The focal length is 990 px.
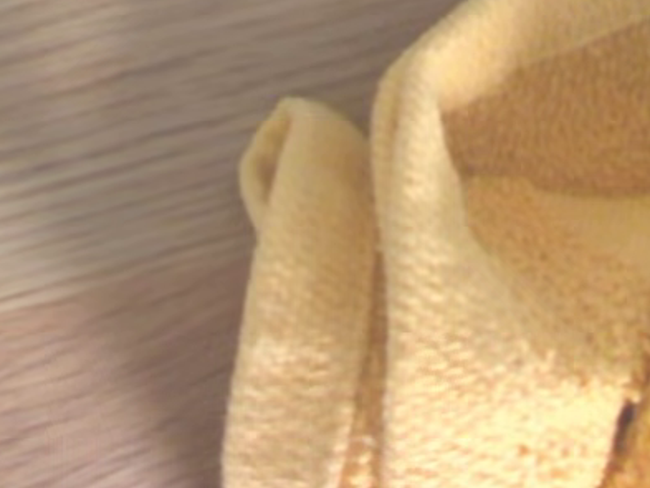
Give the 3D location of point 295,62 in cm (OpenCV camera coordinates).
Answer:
(-0.5, -3.0, 16.2)

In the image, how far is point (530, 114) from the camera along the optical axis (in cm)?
15.5

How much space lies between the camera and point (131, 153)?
15.7cm

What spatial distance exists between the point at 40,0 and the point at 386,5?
5.6cm

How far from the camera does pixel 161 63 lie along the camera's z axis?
0.16 metres

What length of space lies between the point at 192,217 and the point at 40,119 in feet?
0.09

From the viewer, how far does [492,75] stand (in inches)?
5.94

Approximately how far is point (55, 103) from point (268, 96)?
0.03 m

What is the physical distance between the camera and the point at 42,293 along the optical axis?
0.508 ft

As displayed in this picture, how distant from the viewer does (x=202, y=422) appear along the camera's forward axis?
0.16 m

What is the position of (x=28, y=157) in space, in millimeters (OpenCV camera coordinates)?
(-47, -14, 154)

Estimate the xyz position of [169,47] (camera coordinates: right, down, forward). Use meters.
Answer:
(-0.025, -0.032, 0.158)

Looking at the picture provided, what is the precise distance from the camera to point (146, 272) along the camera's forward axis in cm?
15.8

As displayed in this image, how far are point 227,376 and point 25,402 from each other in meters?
0.03

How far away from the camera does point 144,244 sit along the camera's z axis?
6.21 inches

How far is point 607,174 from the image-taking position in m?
0.16

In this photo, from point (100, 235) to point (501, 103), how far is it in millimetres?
66
